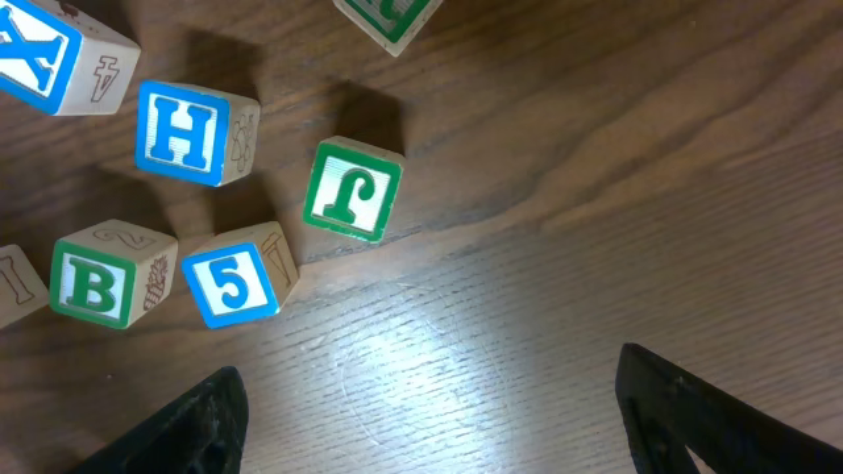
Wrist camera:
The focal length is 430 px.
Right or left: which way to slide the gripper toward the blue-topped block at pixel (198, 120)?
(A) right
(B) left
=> (B)
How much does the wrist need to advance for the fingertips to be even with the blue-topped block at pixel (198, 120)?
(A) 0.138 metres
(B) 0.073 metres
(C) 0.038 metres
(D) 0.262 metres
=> (B)
